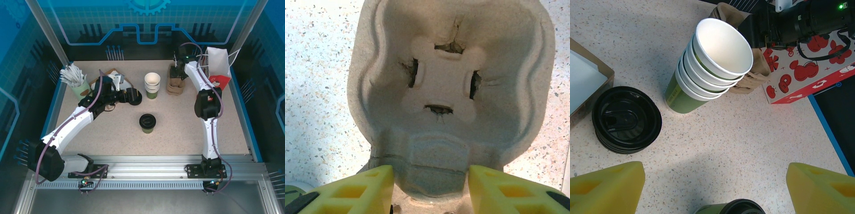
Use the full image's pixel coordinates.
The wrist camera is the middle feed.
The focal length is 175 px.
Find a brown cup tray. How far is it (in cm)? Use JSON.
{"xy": [449, 89], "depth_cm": 12.6}
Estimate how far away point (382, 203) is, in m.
0.075
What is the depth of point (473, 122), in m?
0.115
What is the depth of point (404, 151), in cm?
9.1
